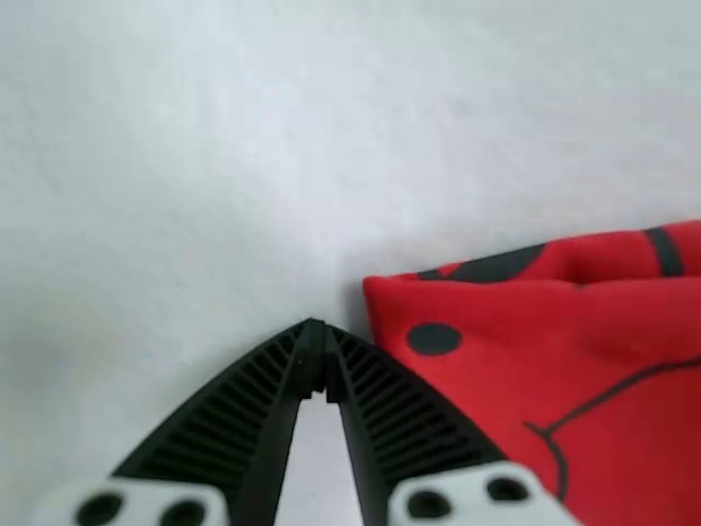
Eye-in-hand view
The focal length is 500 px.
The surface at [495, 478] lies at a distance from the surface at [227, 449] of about 2 inches.
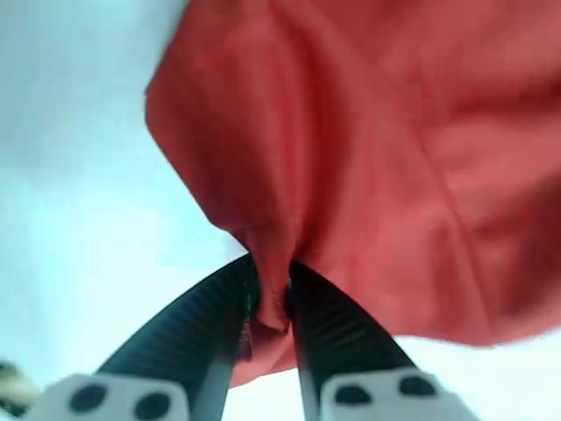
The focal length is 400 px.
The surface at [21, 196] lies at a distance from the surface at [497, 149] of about 6 inches.
